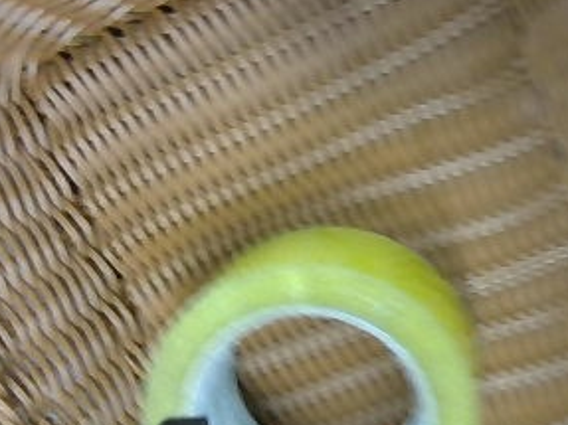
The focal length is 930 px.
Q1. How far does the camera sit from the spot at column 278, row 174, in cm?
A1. 34.1 cm.

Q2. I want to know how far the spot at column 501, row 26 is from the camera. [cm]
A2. 31.2 cm.

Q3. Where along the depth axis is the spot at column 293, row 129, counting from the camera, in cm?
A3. 33.5 cm.

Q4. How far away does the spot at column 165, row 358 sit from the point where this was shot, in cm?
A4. 30.3 cm.

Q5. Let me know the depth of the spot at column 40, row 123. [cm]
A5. 34.6 cm.

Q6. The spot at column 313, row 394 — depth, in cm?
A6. 35.5 cm.

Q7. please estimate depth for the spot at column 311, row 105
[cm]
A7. 33.2 cm.

